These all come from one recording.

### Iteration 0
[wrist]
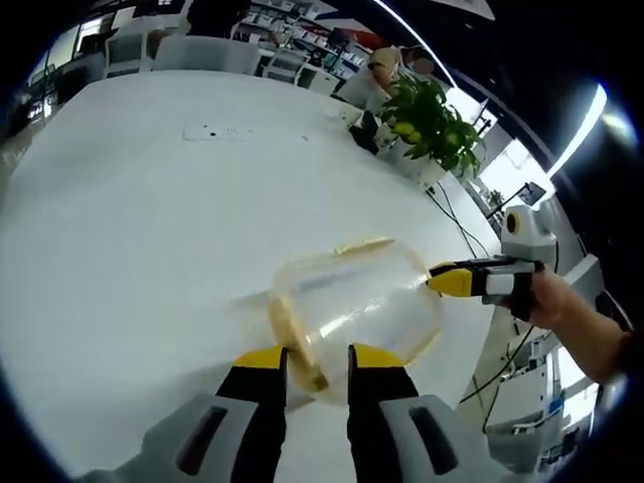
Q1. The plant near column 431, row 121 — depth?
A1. 0.469 m

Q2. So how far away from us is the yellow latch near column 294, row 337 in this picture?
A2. 0.114 m

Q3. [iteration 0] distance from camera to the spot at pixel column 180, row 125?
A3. 0.276 m


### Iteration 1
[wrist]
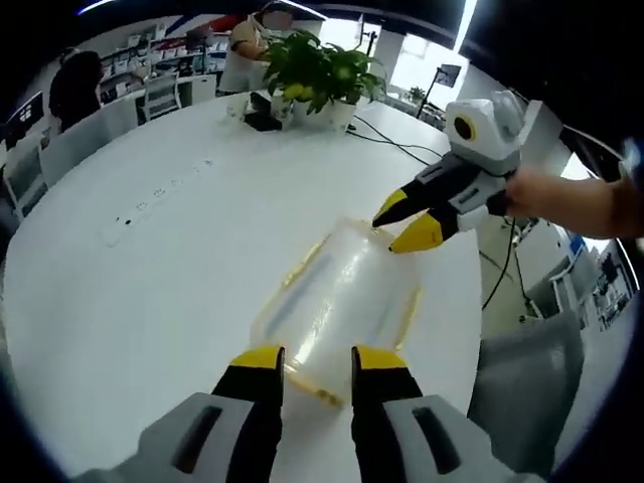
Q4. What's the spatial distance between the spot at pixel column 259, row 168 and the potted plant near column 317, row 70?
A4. 0.344 m

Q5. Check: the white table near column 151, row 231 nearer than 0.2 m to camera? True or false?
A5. false

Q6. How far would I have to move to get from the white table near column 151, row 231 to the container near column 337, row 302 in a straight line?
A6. 0.290 m


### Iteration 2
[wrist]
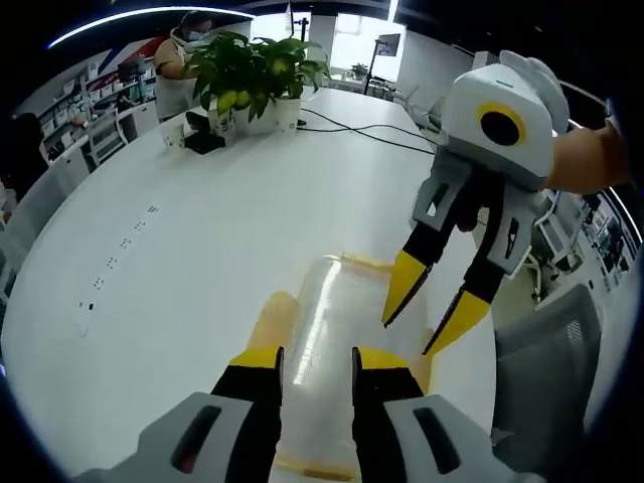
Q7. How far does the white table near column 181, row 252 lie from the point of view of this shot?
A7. 0.254 m

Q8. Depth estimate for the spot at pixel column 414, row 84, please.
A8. 2.984 m

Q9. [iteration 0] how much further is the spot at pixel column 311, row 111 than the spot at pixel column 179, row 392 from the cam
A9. 0.483 m

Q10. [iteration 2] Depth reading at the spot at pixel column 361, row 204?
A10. 0.356 m

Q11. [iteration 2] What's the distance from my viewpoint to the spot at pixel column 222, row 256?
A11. 0.259 m

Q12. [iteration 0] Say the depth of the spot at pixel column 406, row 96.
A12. 0.472 m

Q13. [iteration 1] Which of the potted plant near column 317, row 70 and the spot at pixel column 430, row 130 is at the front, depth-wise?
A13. the potted plant near column 317, row 70

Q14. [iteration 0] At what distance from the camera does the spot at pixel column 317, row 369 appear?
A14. 0.107 m

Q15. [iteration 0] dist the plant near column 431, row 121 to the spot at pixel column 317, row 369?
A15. 0.659 m

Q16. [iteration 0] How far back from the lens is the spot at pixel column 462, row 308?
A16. 0.366 m

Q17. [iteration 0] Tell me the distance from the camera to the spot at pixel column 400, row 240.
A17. 0.375 m

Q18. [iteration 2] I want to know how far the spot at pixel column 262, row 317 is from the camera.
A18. 0.215 m

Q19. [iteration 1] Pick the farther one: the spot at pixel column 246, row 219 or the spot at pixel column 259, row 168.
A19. the spot at pixel column 259, row 168

